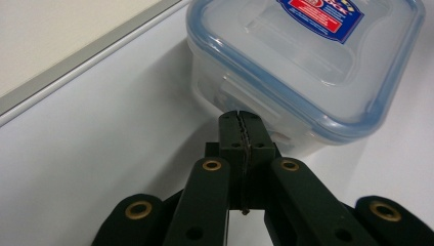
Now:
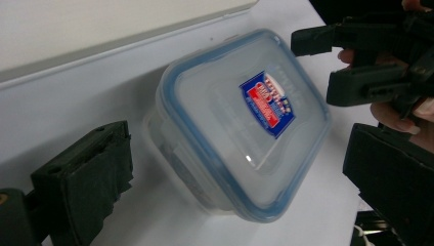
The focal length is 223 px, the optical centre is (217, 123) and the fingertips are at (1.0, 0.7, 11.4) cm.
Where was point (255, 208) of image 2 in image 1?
[340, 124]
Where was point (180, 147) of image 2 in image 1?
[227, 79]
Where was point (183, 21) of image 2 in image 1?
out of view
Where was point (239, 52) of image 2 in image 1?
out of view
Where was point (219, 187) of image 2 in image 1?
[284, 109]
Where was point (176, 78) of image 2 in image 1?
[201, 10]
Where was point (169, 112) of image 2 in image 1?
[201, 46]
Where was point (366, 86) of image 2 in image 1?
out of view
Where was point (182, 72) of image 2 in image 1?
[207, 4]
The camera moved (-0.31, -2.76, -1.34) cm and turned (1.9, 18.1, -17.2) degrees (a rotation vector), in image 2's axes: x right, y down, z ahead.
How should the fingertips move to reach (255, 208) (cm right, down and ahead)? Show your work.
Same point in image 1: (340, 124)
Lens distortion: small
Without the rotation = (340, 124) rotated by (-1.9, -18.1, 17.2) degrees = (255, 154)
Parallax in y = 154 − 208 = -54 px
Pixels from centre = 154 − 123 = 31 px
Depth = (focal length × move down − pixels from centre × move ahead) / parallax = (223 × (-2.76) − 31 × (-1.34)) / (-54) = (-615.48 − (-41.54)) / (-54) = -573.94 / (-54) = 10.6 cm
Right of the camera = (x − centre x) × depth / focal length = (255 − 217) × 10.6 / 223 = 1.8 cm
Down from the camera = (y − centre y) × depth / focal length = (208 − 123) × 10.6 / 223 = 4.0 cm
Offset = (right, down, depth) − fingertips = (1.8, 4.0, 10.6) − (1.0, 0.7, 11.4) = (0.8, 3.3, -0.8) cm
If I closed now, would that point be between the fingertips? no
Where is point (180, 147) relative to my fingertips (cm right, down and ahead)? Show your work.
Same point in image 1: (227, 79)
Lens distortion: small
Without the rotation = (227, 79) rotated by (-1.9, -18.1, 17.2) degrees = (168, 80)
Parallax in y = 80 − 147 = -67 px
Pixels from centre = 80 − 123 = -43 px
Depth = (focal length × move down − pixels from centre × move ahead) / parallax = (223 × (-2.76) − (-43) × (-1.34)) / (-67) = (-615.48 − 57.62) / (-67) = -673.1 / (-67) = 10.0 cm
Right of the camera = (x − centre x) × depth / focal length = (180 − 217) × 10.0 / 223 = -1.7 cm
Down from the camera = (y − centre y) × depth / focal length = (147 − 123) × 10.0 / 223 = 1.1 cm
Offset = (right, down, depth) − fingertips = (-1.7, 1.1, 10.0) − (1.0, 0.7, 11.4) = (-2.7, 0.4, -1.4) cm
If I closed now, would that point be between the fingertips? maybe
